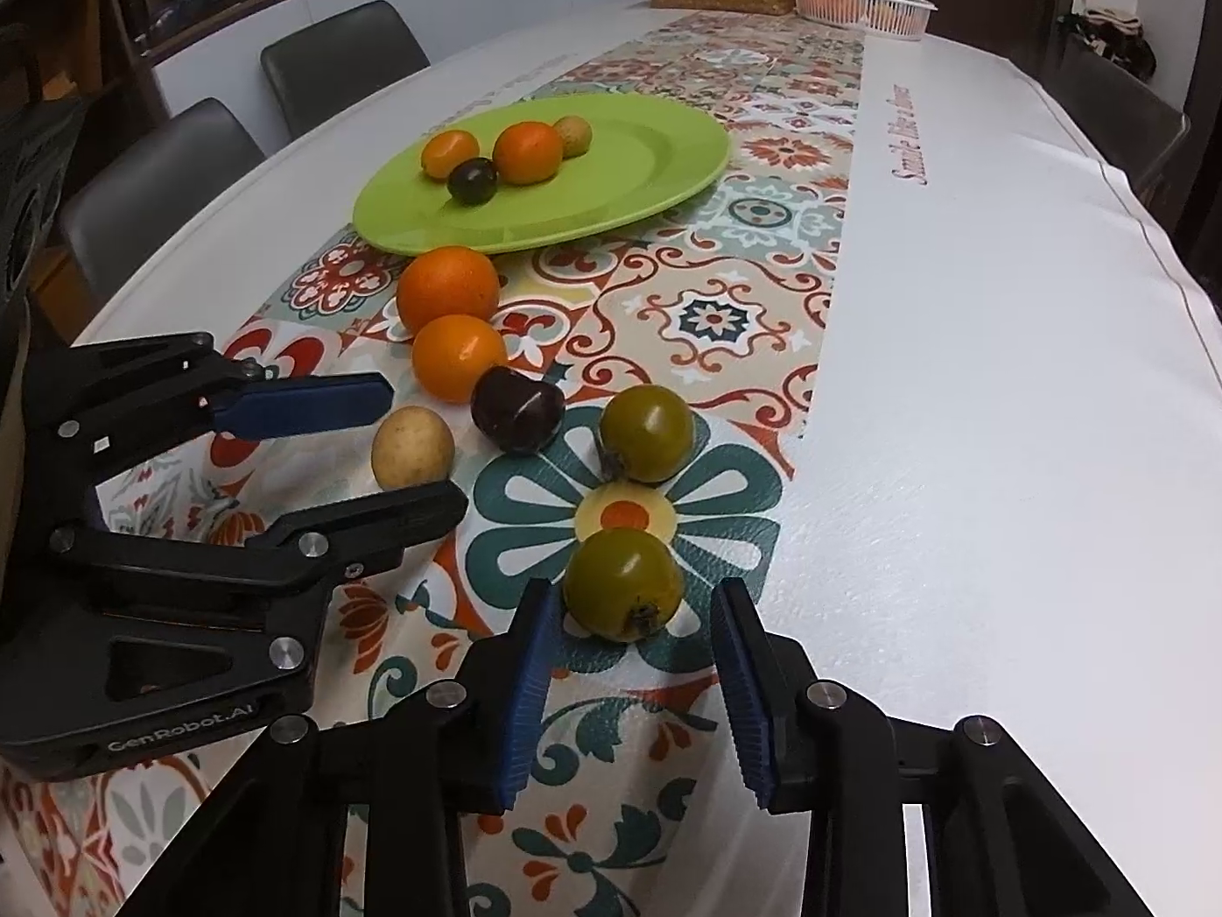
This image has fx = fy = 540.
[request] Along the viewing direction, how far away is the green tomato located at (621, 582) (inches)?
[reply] About 4.6 in from the camera.
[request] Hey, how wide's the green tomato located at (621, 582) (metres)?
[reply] About 0.027 m.
